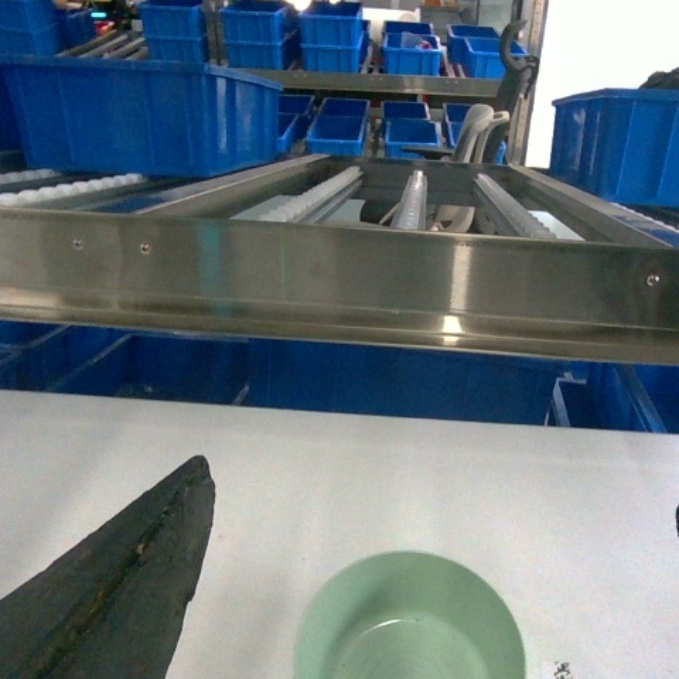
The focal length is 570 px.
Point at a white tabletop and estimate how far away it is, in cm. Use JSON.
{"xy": [360, 467], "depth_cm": 47.4}
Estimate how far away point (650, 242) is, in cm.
51.6
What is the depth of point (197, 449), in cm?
48.4
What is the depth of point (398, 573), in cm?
33.9
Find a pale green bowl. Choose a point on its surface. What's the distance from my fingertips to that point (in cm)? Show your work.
Where the fingertips would meet: at (447, 481), depth ≈ 10.1 cm
Pale green bowl: at (412, 621), depth ≈ 34.7 cm
Forward = object depth − fingertip depth = 34.7 − 10.1 = 24.6 cm
Right of the fingertips ≈ 0.0 cm
Down from the fingertips ≈ 14.2 cm
Total distance = √(forward² + right² + down²) = √(24.6² + 0.0² + 14.2²) = 28.4 cm
